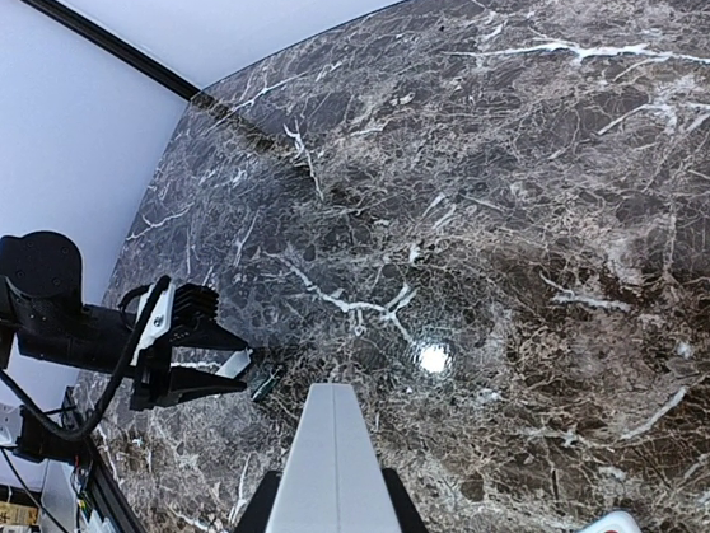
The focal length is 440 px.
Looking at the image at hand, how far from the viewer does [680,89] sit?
0.219 m

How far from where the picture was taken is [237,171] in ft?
1.848

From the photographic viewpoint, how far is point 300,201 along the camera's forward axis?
1.445 feet

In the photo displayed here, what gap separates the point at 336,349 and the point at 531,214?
176 mm

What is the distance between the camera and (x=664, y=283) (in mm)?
198

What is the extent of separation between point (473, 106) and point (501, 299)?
168 millimetres

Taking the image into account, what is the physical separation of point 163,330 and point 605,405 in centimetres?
27.6

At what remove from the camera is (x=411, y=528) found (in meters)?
0.069

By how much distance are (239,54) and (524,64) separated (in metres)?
0.596

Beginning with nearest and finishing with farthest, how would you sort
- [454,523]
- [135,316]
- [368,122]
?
[454,523], [135,316], [368,122]

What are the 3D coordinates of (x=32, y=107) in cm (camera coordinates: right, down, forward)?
(-64.7, -32.5, 67.1)

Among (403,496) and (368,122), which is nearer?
(403,496)

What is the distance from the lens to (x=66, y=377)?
773mm

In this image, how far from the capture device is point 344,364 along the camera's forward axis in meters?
0.324

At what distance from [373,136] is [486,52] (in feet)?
0.439

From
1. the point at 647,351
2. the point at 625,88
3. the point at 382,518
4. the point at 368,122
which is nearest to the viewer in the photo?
the point at 382,518

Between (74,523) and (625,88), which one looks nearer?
(625,88)

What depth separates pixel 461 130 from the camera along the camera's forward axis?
0.334 metres

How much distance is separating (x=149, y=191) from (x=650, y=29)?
860mm

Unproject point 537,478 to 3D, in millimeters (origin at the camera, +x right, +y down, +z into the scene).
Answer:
(101, 115, 205)

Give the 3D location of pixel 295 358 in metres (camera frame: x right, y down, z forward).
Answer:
(-0.050, 0.077, 0.361)

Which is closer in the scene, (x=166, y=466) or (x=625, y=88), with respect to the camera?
(x=625, y=88)

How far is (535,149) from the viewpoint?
0.929ft
